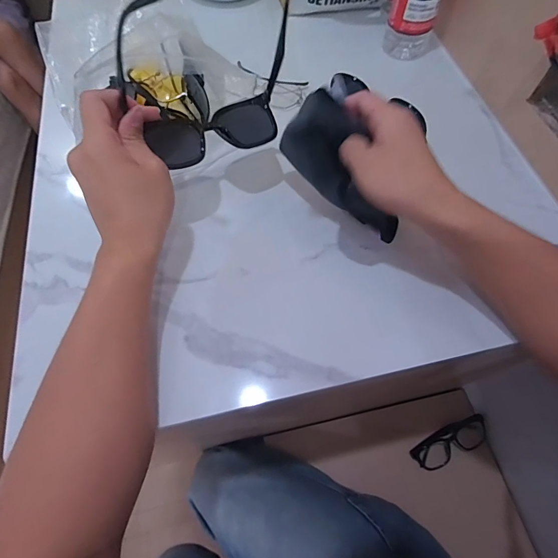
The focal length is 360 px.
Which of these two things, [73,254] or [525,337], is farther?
[73,254]

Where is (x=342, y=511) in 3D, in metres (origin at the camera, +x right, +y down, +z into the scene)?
(0.093, 0.338, 0.516)

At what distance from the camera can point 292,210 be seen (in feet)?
1.326

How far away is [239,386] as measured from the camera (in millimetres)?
313

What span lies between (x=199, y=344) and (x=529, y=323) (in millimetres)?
293

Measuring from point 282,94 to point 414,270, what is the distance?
29.9cm

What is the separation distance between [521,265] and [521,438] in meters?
0.445

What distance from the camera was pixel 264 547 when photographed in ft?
1.633

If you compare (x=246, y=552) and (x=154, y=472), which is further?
(x=154, y=472)

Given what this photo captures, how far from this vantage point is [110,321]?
0.909 ft

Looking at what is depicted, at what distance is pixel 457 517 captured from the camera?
2.071ft

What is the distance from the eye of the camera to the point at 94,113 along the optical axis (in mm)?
273

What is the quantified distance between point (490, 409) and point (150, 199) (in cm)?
65.8

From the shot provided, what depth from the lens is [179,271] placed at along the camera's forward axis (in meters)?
0.370

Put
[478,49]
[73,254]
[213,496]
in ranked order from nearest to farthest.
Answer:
1. [73,254]
2. [478,49]
3. [213,496]

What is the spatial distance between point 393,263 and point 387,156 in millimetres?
127

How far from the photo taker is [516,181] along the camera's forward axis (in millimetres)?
427

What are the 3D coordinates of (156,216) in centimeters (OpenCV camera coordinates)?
(-10.6, -5.4, 30.6)

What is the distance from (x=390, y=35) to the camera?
0.526 m

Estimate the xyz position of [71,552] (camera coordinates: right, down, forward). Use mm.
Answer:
(-128, 169, 219)

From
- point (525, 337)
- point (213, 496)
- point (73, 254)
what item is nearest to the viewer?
point (525, 337)

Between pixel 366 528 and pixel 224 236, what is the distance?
1.469 feet

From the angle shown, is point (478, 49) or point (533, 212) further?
point (478, 49)
